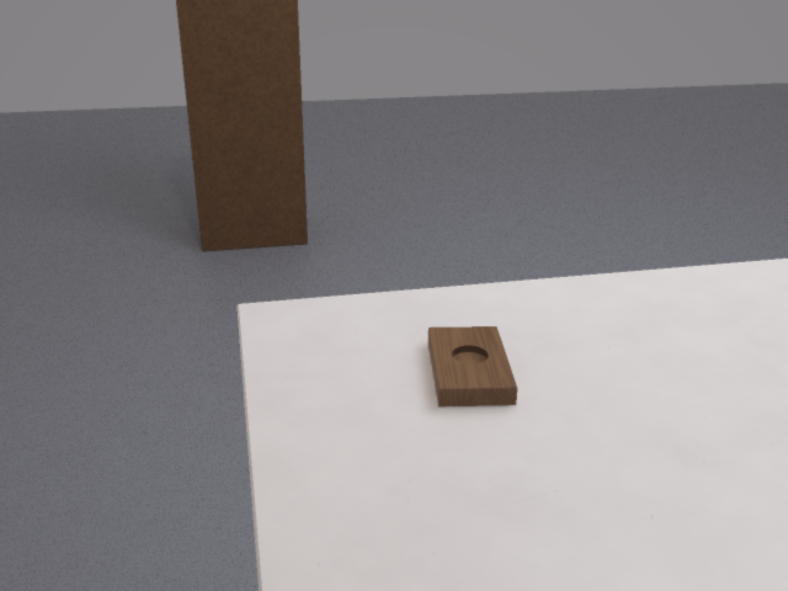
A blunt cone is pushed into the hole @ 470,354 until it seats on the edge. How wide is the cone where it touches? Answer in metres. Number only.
0.031
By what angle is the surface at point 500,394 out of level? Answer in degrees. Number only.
88
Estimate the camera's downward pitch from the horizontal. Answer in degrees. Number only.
26
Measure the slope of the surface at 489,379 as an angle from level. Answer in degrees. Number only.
0
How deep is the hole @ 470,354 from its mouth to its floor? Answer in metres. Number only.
0.007
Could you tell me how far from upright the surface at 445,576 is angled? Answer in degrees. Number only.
90
